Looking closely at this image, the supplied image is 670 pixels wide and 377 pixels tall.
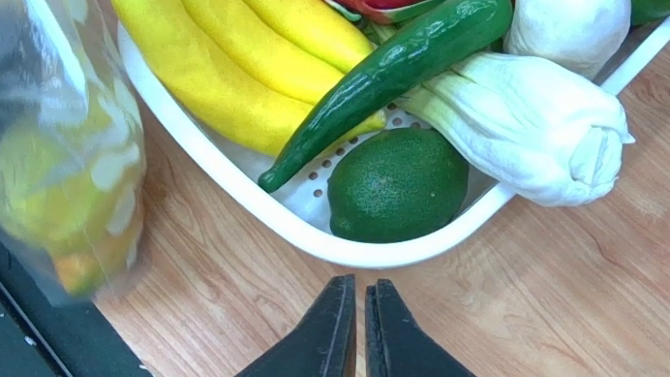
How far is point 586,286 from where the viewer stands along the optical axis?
371 millimetres

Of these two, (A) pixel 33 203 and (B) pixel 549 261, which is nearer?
(A) pixel 33 203

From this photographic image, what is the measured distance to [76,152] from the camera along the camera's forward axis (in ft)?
0.919

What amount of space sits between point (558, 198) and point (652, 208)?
0.577ft

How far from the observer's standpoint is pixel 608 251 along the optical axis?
1.243ft

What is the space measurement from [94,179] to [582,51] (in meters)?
0.228

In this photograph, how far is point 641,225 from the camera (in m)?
0.385

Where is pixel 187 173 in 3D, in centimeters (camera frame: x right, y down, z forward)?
(-9.5, -0.9, 40.7)

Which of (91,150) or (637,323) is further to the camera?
(637,323)

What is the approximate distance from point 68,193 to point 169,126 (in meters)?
0.060

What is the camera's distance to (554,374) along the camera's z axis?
1.156 feet

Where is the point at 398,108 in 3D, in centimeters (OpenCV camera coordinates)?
(3.8, -4.8, 37.7)

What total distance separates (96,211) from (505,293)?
0.234 meters

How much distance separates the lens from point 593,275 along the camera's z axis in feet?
1.225

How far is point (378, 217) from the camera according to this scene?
12.92 inches

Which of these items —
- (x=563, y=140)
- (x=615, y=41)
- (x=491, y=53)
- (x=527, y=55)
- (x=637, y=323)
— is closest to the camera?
(x=563, y=140)

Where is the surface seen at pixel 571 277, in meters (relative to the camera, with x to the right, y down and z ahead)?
(0.145, 0.055, 0.373)

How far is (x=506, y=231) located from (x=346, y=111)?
131 millimetres

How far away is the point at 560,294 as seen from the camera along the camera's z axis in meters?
0.370

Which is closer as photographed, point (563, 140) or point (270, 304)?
point (563, 140)

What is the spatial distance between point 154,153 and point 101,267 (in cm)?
9.7

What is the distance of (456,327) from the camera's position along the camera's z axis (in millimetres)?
365

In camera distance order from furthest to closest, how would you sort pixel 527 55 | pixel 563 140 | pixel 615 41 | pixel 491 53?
pixel 491 53 > pixel 527 55 > pixel 615 41 > pixel 563 140
